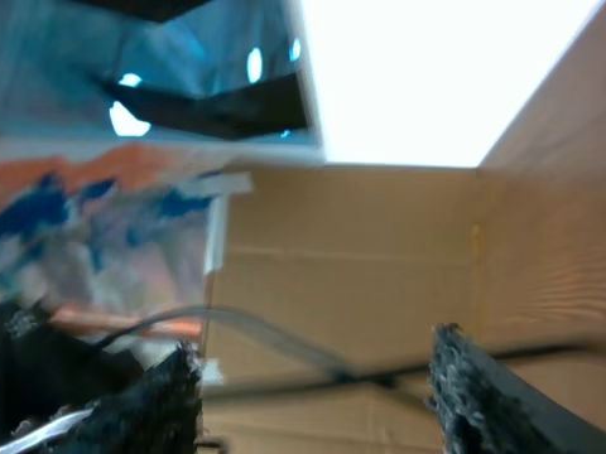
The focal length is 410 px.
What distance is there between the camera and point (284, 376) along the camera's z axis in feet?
2.887

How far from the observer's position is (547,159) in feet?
1.894

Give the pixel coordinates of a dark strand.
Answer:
(317,360)

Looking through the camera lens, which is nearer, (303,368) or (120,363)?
(120,363)

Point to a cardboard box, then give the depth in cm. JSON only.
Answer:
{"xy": [342, 240], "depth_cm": 93.5}

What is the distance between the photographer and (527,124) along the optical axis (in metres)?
0.655

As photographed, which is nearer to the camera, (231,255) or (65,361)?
(65,361)

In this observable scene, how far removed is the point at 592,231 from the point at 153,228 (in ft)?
2.893

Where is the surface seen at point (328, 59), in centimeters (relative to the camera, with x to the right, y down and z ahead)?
(4.0, -25.5, 62.2)

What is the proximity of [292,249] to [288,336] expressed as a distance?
194mm

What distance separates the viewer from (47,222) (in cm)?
104.5

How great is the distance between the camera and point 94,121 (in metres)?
1.087

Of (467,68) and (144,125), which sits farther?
(144,125)

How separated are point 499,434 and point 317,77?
672 mm

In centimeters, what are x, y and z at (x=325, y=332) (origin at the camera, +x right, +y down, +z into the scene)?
(4.8, 22.9, 89.1)

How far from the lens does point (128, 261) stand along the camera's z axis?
38.99 inches

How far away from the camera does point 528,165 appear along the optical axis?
0.641 meters

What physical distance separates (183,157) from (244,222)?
24.5cm

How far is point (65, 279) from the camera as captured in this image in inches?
39.41
